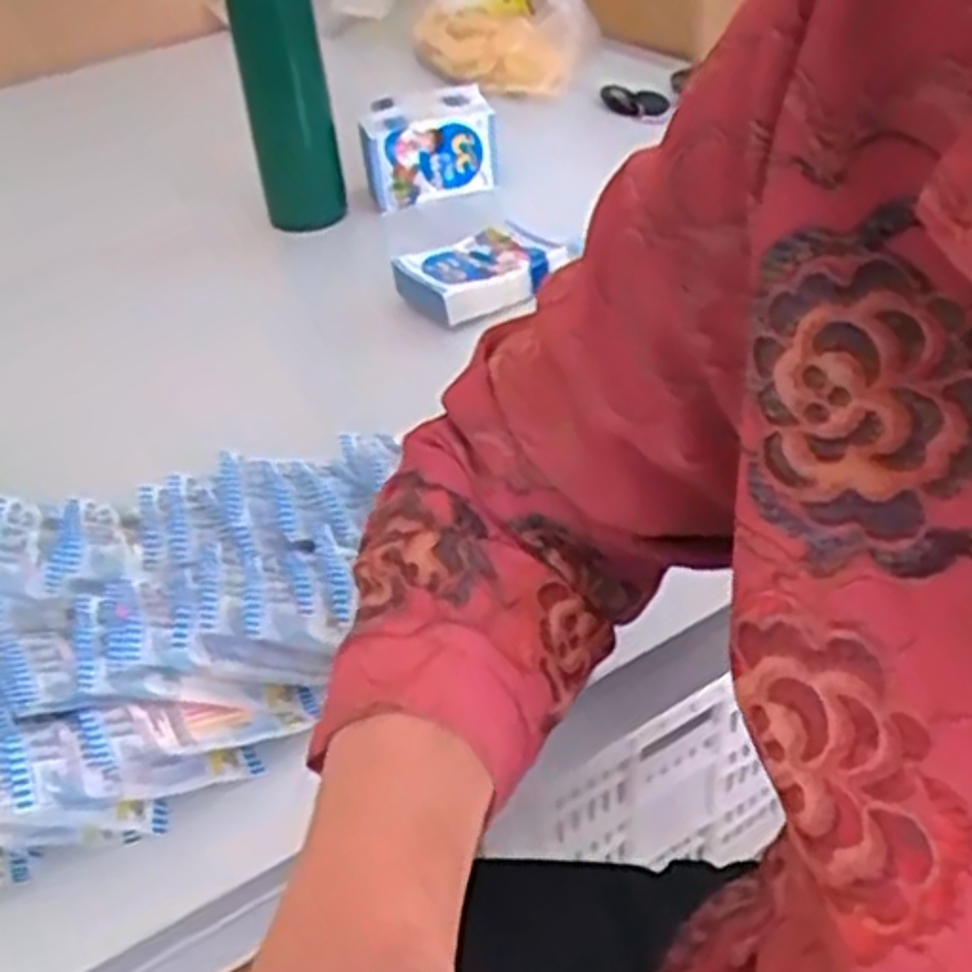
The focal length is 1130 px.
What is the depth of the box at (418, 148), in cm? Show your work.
Opposite edges: (362, 158), (493, 135)
Physical span ≈ 11.7 cm
Span in the image = sqrt((493 - 362)^2 + (158 - 135)^2) = 133 px
Distance from the camera = focal length * physical span / span in the image = 1130 * 11.7 / 133 = 99.4 cm
